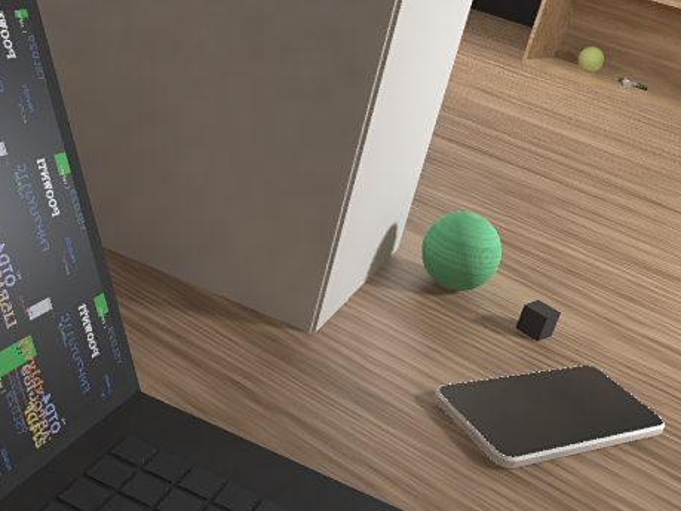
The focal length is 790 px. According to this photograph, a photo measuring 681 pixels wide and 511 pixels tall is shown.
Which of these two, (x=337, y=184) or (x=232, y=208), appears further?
(x=232, y=208)

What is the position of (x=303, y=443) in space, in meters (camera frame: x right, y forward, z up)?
(-0.021, 0.438, -0.105)

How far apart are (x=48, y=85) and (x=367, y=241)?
283mm

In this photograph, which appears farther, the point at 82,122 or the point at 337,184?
the point at 82,122

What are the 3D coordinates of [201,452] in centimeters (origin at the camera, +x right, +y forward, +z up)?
(-7.0, 39.3, -9.9)

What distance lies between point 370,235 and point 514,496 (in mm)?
235

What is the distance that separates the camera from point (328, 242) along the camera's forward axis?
0.524 metres

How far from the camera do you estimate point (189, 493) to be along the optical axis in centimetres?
36.4

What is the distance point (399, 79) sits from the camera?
20.49 inches

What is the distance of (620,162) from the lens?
129.0cm

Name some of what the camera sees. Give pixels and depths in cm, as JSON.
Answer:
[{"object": "phone", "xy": [546, 415], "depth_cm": 51.1}, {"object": "ball", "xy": [462, 251], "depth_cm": 63.5}, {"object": "cube", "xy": [537, 320], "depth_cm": 62.2}]

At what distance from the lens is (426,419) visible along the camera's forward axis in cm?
48.8

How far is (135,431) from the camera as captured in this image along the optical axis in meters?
0.395

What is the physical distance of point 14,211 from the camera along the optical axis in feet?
1.155

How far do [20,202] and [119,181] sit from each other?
0.710 feet

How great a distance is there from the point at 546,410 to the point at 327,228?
7.41 inches

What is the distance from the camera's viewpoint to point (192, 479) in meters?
0.372
